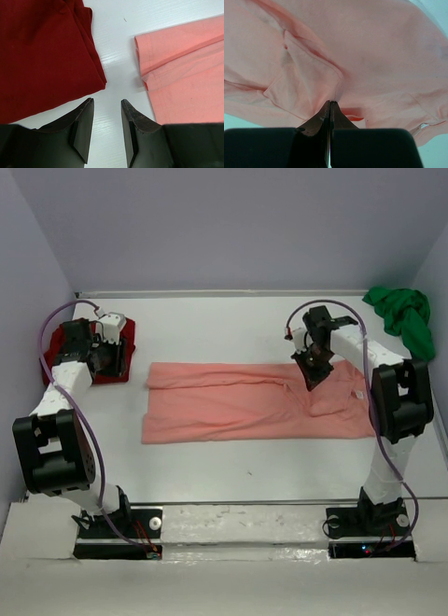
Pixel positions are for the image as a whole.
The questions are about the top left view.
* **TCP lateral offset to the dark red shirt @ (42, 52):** Left: 10 cm.
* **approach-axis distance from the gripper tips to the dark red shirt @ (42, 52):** 9 cm.
